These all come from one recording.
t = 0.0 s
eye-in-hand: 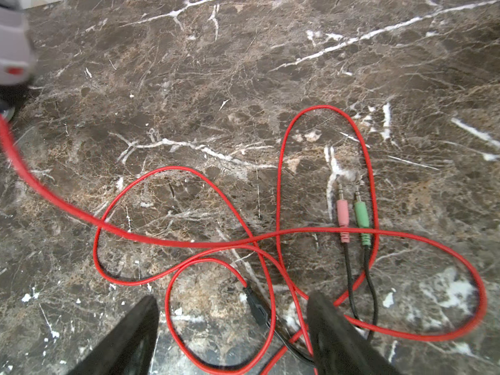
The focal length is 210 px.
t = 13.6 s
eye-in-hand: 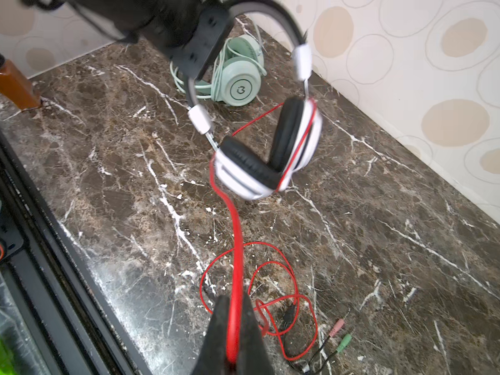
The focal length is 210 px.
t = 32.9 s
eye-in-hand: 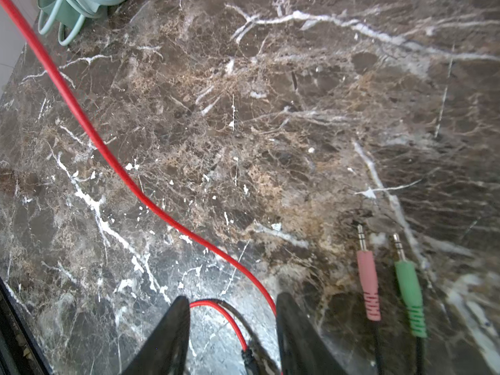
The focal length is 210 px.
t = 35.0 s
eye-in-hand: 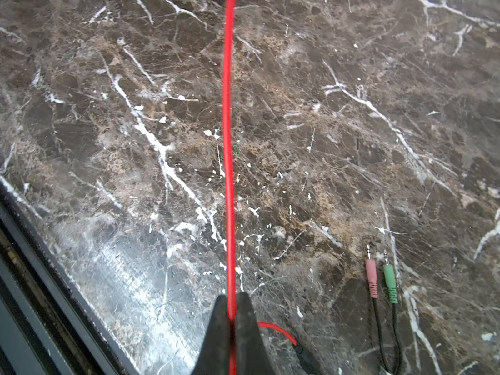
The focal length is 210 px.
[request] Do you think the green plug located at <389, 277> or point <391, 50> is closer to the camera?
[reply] green plug located at <389, 277>
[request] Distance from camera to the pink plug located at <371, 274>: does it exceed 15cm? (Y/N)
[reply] Y.
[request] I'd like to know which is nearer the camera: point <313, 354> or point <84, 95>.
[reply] point <313, 354>
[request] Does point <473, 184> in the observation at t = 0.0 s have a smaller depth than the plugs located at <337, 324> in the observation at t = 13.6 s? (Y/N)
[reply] Y.
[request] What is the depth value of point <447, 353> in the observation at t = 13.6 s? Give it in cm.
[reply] 40.2
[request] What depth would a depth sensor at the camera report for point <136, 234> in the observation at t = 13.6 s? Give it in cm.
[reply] 36.8
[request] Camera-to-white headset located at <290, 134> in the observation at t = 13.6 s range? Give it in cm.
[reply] 26.4
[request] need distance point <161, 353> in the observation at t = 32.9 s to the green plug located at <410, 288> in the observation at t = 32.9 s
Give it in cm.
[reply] 12.6
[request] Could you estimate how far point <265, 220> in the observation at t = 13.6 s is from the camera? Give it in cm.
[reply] 42.7
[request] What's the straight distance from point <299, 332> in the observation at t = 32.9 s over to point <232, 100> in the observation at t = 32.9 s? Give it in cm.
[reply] 17.5
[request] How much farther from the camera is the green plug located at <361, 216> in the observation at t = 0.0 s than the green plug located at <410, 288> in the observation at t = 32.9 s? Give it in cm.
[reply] 7.1
